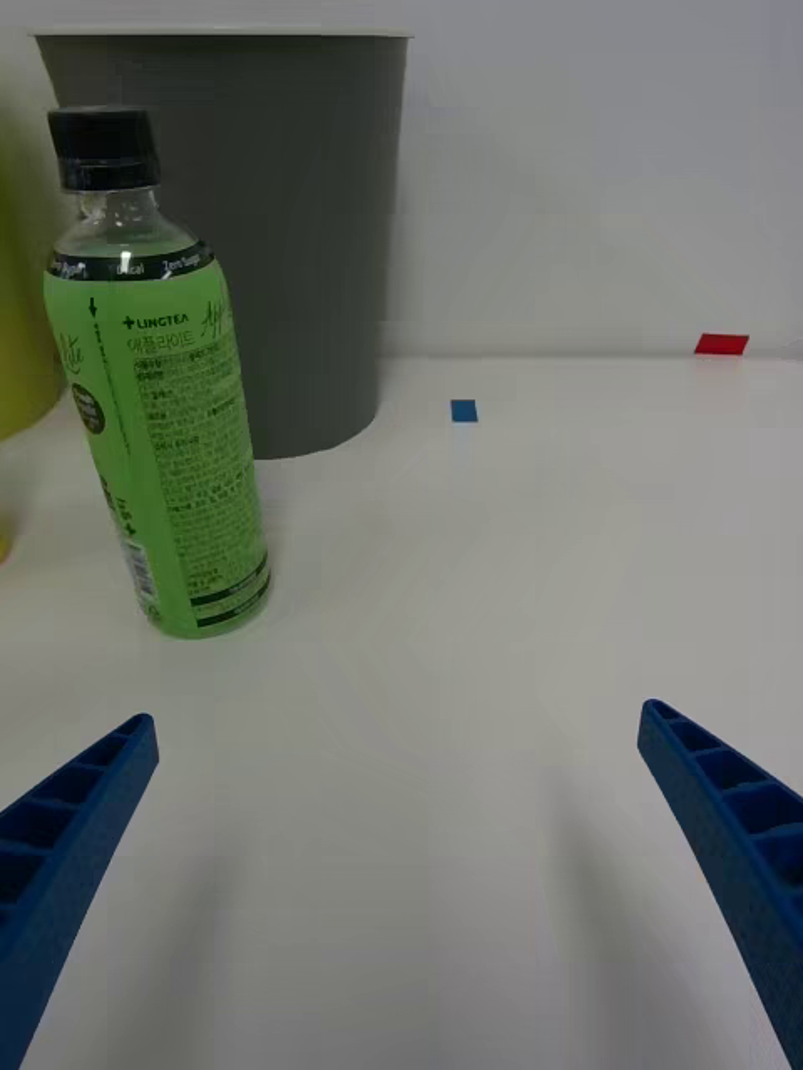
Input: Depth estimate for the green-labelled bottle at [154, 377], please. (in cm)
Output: Roughly 23 cm.
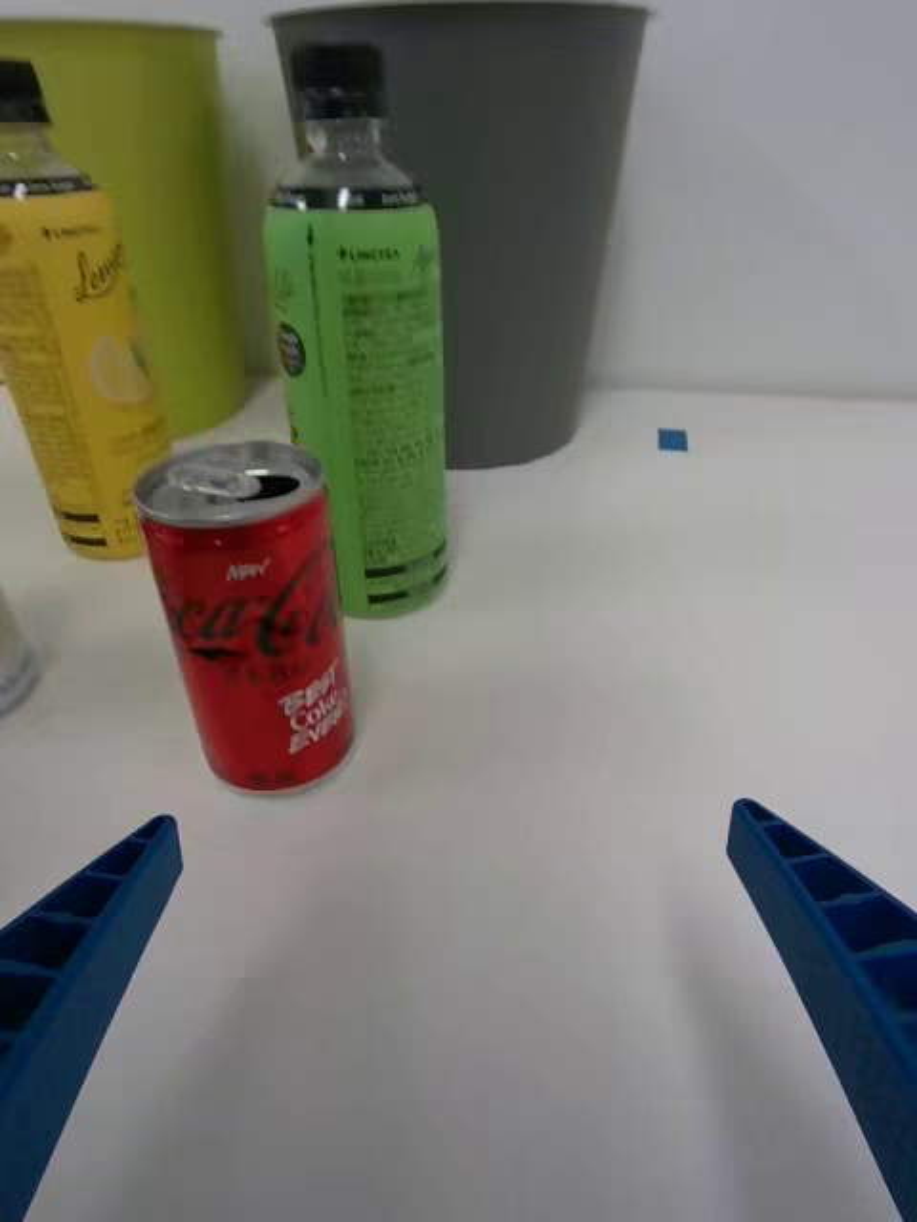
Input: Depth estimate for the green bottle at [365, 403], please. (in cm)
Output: Roughly 28 cm.
